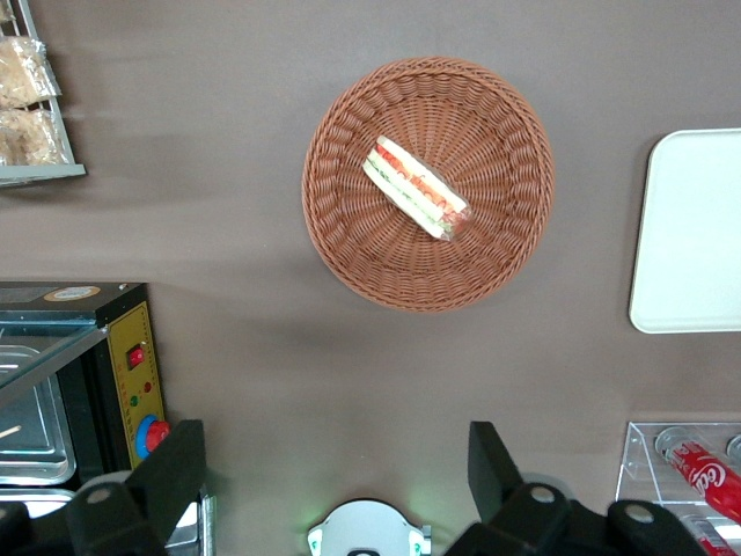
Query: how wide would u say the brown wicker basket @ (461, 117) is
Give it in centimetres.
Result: Around 29.0 cm, I'd say.
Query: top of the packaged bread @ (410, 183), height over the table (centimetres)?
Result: Its top is 12.8 cm up.
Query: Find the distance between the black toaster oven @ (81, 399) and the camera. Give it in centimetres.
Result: 51.8 cm.
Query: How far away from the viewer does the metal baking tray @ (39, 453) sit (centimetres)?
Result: 57.5 cm.
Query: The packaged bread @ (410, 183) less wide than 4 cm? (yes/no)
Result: no
